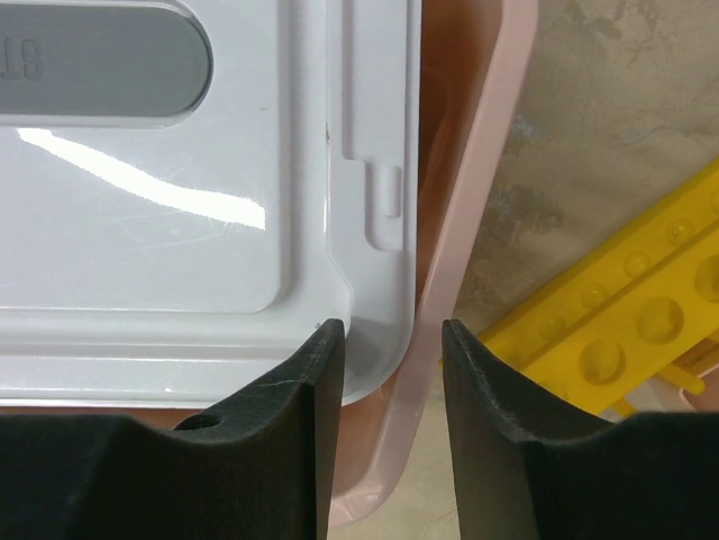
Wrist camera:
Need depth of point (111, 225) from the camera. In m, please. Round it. 0.16 m from the camera.
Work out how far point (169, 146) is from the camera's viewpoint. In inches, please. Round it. Around 6 in.
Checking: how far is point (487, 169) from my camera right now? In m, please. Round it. Approximately 0.16 m.
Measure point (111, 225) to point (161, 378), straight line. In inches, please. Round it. Straight line: 2 in.
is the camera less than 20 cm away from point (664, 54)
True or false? False.
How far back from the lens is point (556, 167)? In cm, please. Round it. The camera is 29 cm from point (556, 167).
